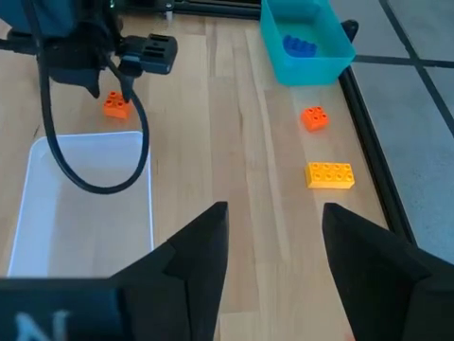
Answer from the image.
Input: Estimate how far the orange block @ [314, 117] lies from the teal bin @ [304, 19] in the physical scene. I need it in m.
Output: 0.26 m
Input: Does the orange brick @ [326, 175] fit in 0.079 m of space side to side? Reply YES or NO.
Output: YES
Input: real length of the orange brick @ [326, 175] (m)?
Output: 0.07 m
